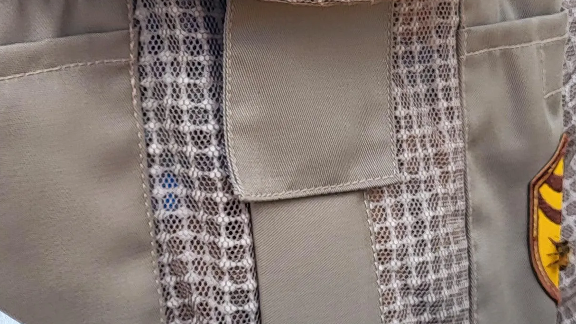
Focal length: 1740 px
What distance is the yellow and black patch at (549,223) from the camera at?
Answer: Roughly 78.3cm
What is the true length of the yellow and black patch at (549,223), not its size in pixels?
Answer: Roughly 7.1cm
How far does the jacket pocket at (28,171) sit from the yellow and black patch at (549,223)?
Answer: Roughly 25.0cm
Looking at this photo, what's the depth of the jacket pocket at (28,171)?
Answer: Roughly 67.2cm
